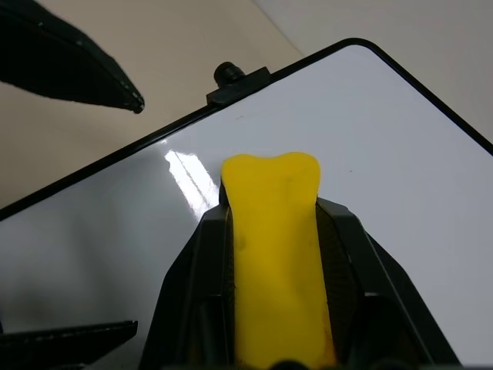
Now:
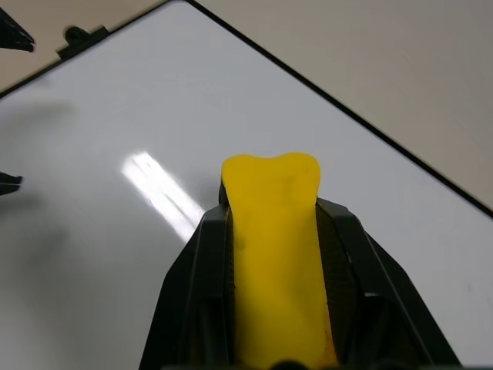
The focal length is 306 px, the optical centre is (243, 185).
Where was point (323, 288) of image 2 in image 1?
on the gripper
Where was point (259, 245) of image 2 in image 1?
moved
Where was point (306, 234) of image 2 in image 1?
moved
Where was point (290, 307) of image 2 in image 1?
moved
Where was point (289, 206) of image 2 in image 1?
moved
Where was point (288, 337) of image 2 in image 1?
moved
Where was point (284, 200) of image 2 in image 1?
moved
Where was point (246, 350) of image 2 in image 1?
moved
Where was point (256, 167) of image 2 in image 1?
moved
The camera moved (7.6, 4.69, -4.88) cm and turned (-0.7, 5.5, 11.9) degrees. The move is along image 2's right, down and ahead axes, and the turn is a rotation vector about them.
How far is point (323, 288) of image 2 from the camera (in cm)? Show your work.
In image 1: it moves with the camera, so can't triangulate
Depth ≈ 8.0 cm
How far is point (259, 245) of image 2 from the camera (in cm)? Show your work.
In image 1: it moved, so can't triangulate
Depth ≈ 8.6 cm
